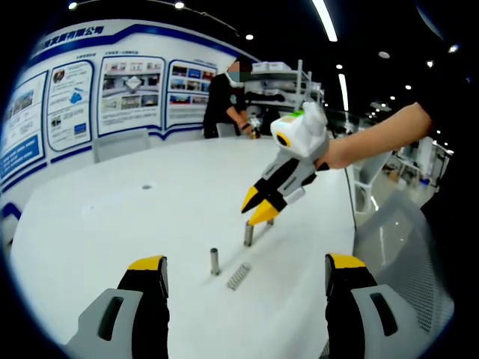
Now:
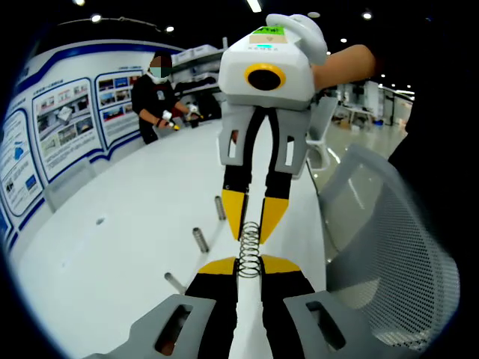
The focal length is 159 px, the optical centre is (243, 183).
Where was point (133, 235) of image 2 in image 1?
[180, 210]
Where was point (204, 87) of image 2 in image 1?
[272, 102]
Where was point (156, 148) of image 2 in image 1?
[216, 145]
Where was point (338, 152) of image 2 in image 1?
[379, 202]
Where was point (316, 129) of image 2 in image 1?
[366, 173]
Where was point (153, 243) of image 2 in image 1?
[198, 223]
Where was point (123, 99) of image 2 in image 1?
[193, 89]
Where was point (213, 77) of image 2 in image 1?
[283, 95]
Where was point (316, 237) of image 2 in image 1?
hidden
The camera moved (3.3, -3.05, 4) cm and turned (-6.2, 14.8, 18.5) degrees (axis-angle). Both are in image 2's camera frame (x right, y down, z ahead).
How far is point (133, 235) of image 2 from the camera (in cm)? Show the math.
In image 1: (180, 210)
Lens distortion: too large to triangulate
Depth by eye ≈ 29.9 cm
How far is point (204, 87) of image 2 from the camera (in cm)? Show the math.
In image 1: (272, 102)
Lens distortion: too large to triangulate
Depth by eye ≈ 202.1 cm
